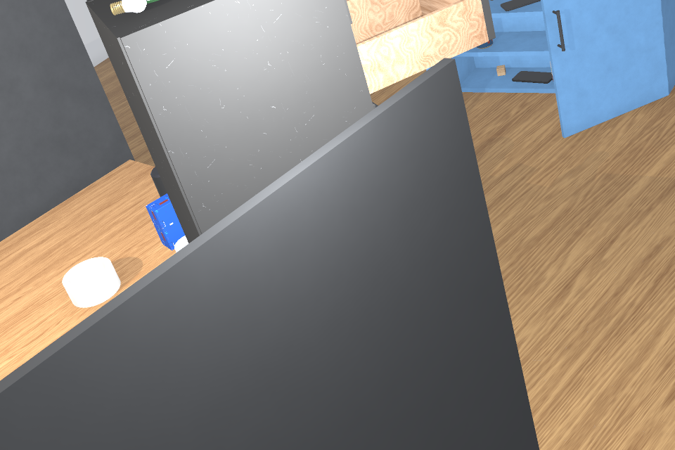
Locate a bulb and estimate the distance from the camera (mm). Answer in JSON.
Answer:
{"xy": [128, 6], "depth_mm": 1248}

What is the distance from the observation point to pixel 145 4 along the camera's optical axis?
125.6cm

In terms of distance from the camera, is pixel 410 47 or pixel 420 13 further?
pixel 420 13

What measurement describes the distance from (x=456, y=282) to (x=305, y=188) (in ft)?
1.28

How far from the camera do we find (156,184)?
1.93m

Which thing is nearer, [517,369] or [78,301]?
[517,369]

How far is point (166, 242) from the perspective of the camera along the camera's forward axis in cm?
188.6

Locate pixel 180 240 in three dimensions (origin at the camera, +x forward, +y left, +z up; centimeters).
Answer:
(175.4, 30.1, -2.9)

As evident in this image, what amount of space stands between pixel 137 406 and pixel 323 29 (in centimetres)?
57.5

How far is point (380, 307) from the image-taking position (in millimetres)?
1359

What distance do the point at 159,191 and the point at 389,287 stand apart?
75.1 centimetres

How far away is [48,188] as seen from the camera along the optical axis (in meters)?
2.19

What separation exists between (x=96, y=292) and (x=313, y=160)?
0.75m

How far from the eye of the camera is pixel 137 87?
1.23m

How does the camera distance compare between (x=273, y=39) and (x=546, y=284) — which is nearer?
(x=273, y=39)

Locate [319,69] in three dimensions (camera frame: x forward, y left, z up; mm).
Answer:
(1312, 26, 222)

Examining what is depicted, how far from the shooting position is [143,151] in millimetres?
3966

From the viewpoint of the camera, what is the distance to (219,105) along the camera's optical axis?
4.175ft
